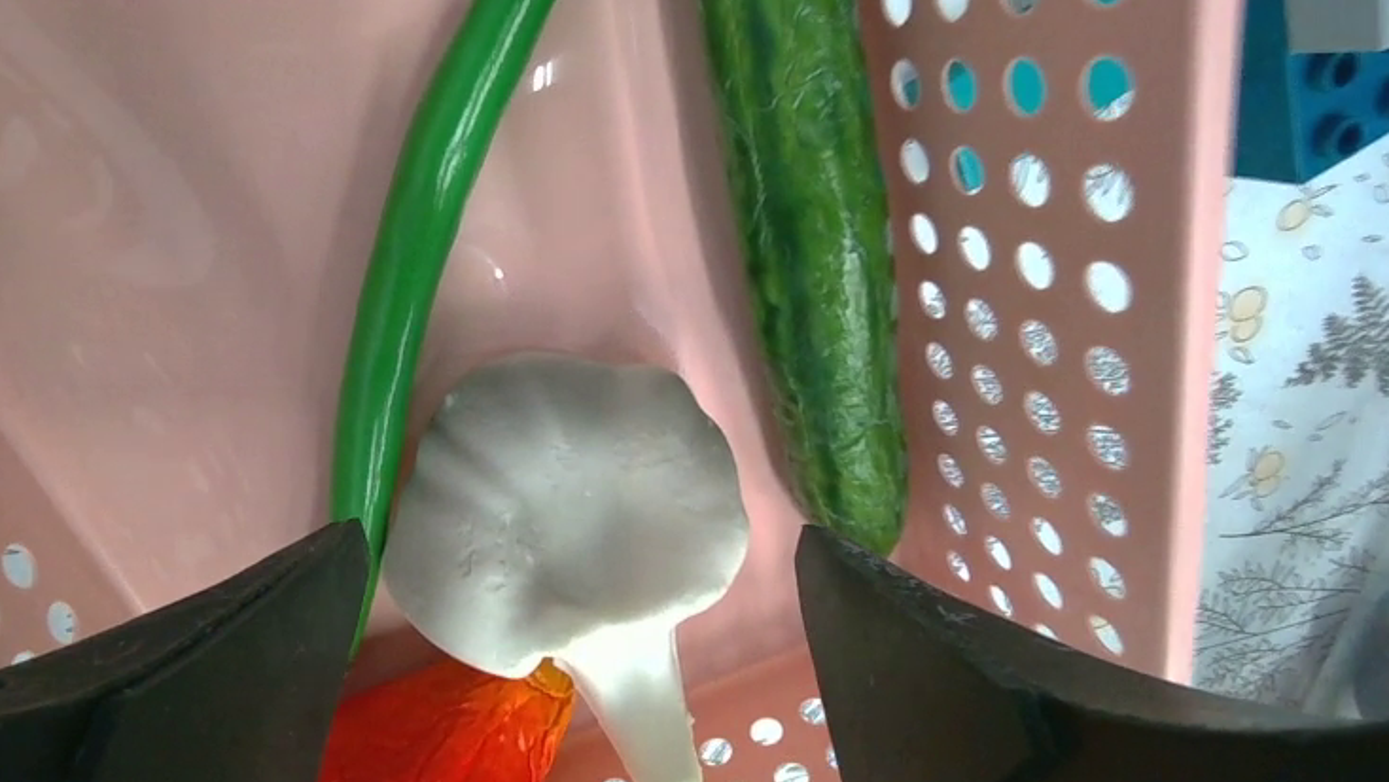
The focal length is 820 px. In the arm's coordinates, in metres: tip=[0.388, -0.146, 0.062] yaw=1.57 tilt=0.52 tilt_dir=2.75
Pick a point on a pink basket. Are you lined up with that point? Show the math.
Pink basket: pixel (87, 156)
Spot straight below the gripper: (557, 489)
Offset right in the picture: about -0.084 m
Offset up in the picture: about 0.066 m
Picture right, in the arm's axes = (cos(yaw), sin(yaw)) = (cos(1.57), sin(1.57)) = (0.001, 1.000)
Picture up, in the arm's axes = (-sin(yaw), cos(yaw)) = (-1.000, 0.001)
Move = offset right * picture right + offset up * picture up = -0.084 * (0.001, 1.000) + 0.066 * (-1.000, 0.001) = (-0.066, -0.084) m
New position = tip + move = (0.388, -0.146) + (-0.066, -0.084) = (0.322, -0.230) m
Length of the move = sqrt((-0.066)^2 + (-0.084)^2) = 0.107 m
Lined up (within 0.02 m)? 0.107 >= 0.02, so no
